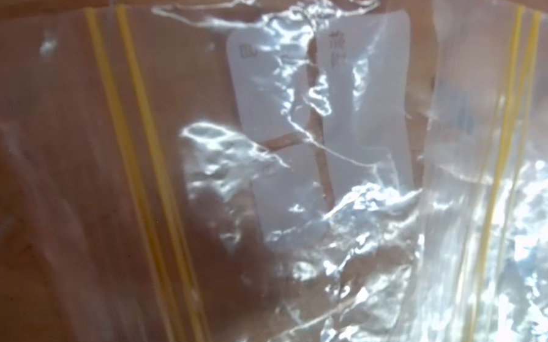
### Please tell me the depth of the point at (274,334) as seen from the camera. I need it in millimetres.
117mm

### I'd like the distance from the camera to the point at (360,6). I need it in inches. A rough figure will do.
4in

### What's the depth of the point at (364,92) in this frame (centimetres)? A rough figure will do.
12cm

